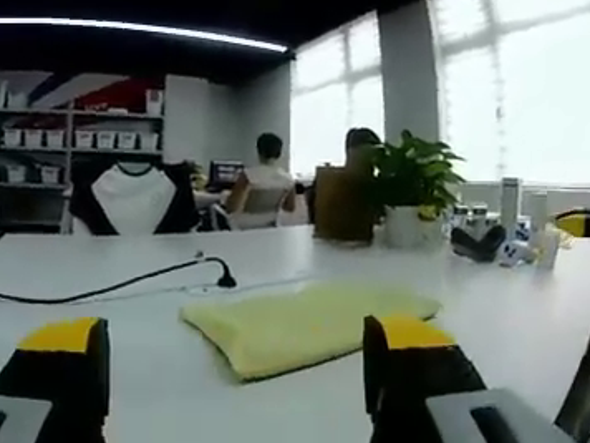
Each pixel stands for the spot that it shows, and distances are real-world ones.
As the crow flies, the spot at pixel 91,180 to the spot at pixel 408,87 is 2.8 m.
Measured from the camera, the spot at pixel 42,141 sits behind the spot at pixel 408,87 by 1.0 m.
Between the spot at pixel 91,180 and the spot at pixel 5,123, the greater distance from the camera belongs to the spot at pixel 5,123.
